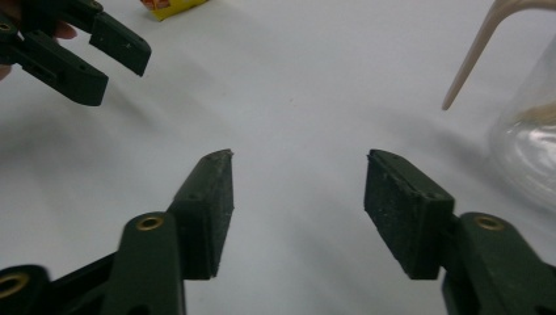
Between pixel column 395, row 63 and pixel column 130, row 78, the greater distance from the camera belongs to pixel column 130, row 78.
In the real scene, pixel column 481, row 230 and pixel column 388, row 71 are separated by 18.7 cm, point to point.
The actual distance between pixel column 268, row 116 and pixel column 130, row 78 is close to 16.2 cm.
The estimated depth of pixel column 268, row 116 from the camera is 21.9 cm.
